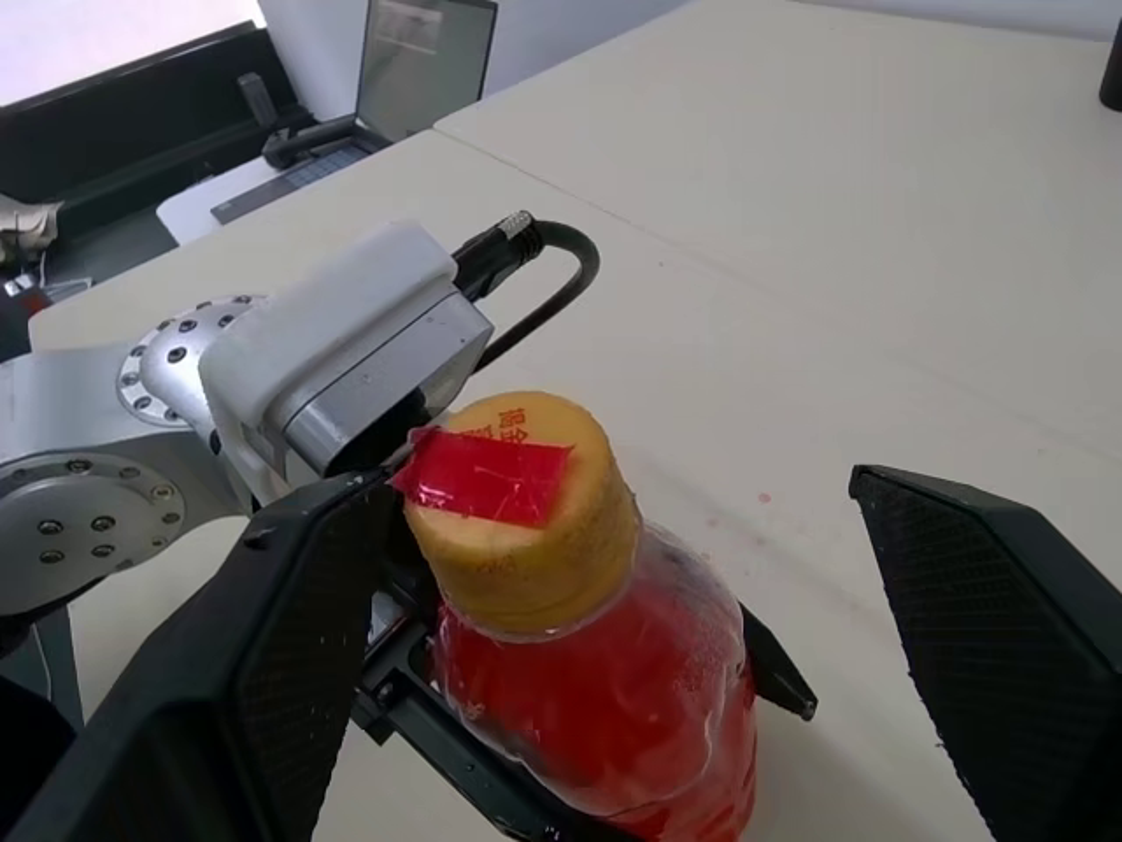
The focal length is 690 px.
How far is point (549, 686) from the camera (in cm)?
11.0
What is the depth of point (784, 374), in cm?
34.5
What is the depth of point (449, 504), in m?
0.095
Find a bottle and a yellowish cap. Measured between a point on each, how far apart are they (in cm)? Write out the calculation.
Bottle: pixel (589, 656), depth ≈ 10.9 cm
Yellowish cap: pixel (523, 579), depth ≈ 9.1 cm
Offset in the image plane ≈ 1.9 cm
Depth offset = 10.9 - 9.1 = 1.8 cm
Total distance = √(offset in the image plane² + depth offset²) = √(1.9² + 1.8²) = 2.6 cm
